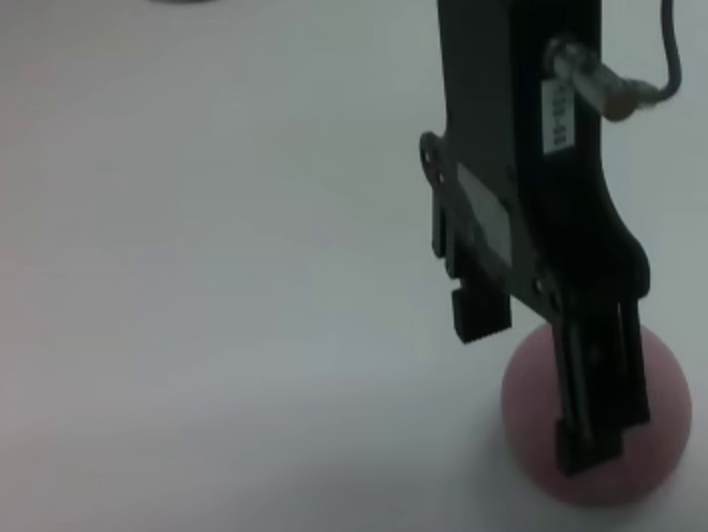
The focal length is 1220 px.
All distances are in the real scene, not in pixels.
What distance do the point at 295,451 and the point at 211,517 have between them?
46 mm

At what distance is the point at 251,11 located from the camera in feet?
2.105

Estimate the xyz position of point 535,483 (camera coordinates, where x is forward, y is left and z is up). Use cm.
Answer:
(50.7, -7.5, -9.0)

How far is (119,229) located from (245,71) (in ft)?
0.335

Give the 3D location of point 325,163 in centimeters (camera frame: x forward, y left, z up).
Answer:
(59.4, 1.4, 5.0)

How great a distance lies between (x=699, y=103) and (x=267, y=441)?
0.249 meters

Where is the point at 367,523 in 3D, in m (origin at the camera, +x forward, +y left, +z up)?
(0.523, -0.006, -0.109)

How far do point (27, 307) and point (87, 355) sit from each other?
0.142 ft

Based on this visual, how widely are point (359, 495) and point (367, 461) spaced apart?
1.5 cm

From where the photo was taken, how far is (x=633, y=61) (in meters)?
0.571

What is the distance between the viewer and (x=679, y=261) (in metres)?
0.530

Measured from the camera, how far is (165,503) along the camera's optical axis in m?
0.552

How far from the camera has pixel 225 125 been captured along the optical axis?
0.618 m

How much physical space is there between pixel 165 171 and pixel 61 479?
156mm

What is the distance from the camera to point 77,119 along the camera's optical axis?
2.115 feet

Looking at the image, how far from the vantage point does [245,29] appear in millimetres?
638

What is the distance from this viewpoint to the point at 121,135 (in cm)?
63.3

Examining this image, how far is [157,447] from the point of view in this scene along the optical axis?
1.850ft
